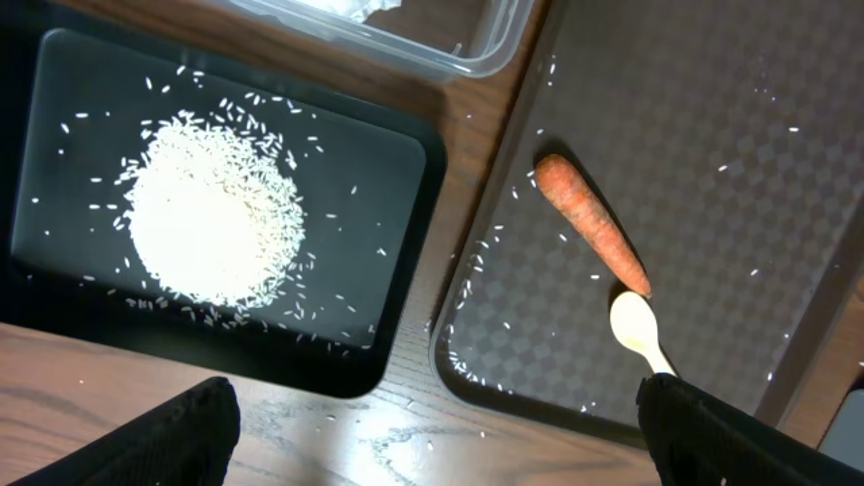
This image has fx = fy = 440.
How far are the pincers' tips from the carrot stick at (562, 184) (cm)?
23

Robot self-check: advance 10 cm in gripper direction; still short of the black tray at (78, 62)? Return a boolean.
true

Where do I need to move, side to side and up and down, to be pointing at the black tray at (78, 62) (cm)? Positive means left and down.
[+22, -5]

